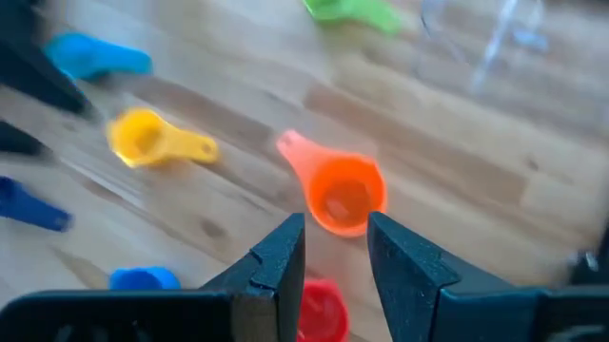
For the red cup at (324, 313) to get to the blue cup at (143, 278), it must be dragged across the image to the left.
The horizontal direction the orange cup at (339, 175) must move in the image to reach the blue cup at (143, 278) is left.
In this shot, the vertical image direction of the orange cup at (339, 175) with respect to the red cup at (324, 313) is up.
